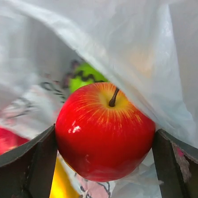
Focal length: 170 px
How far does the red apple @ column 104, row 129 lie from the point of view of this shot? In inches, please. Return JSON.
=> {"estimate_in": 4.4}
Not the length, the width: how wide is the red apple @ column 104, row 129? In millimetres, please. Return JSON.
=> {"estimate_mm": 70}
